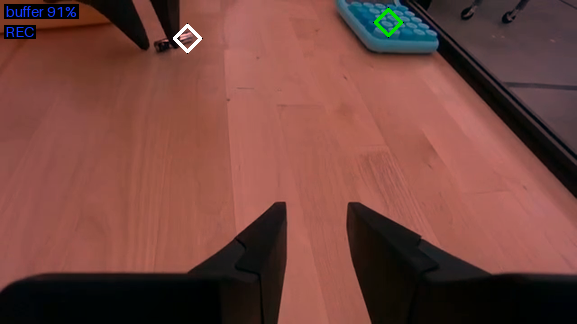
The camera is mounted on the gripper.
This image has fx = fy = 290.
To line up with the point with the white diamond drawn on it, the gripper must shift left.
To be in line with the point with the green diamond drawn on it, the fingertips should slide 11.8 cm right.
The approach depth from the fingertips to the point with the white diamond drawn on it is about 25.5 cm.
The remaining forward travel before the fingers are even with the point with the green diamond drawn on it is 32.7 cm.
